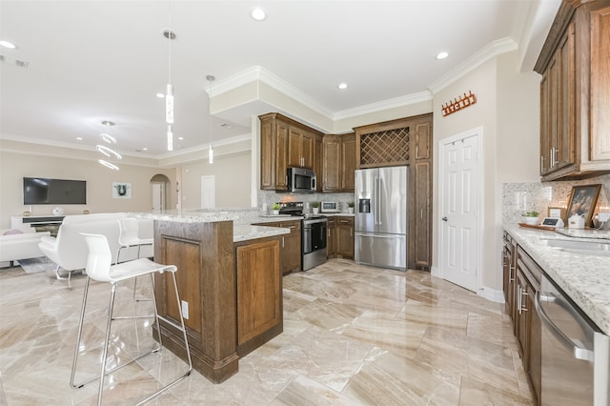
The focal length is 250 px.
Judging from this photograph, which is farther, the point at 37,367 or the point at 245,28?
the point at 245,28

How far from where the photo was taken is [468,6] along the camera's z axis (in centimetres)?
233

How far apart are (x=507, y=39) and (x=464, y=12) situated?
2.67ft

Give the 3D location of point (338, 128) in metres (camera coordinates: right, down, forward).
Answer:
(0.72, -1.58, 5.27)

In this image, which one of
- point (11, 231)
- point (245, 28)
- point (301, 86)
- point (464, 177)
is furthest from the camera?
point (11, 231)

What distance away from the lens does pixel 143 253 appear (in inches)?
188

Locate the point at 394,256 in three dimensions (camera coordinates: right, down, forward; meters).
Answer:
(1.53, 0.93, 4.27)

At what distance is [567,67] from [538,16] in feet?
1.74

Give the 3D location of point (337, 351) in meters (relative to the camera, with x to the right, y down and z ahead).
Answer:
(0.26, 1.19, 2.00)

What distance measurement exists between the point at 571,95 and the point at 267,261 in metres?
2.60

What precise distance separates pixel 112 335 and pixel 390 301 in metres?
2.83

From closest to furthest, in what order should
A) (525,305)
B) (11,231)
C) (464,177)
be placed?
(525,305), (464,177), (11,231)

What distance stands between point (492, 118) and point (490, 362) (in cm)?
260

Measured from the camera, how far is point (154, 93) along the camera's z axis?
166 inches

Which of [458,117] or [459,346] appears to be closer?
[459,346]

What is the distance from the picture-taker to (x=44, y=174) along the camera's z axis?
23.9 ft

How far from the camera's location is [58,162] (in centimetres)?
749

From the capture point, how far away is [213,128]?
6.24 m

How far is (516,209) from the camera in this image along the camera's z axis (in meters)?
2.83

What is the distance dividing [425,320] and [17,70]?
595 centimetres

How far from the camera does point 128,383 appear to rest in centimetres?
165

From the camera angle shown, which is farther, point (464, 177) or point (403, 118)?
point (403, 118)

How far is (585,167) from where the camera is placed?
5.63 feet
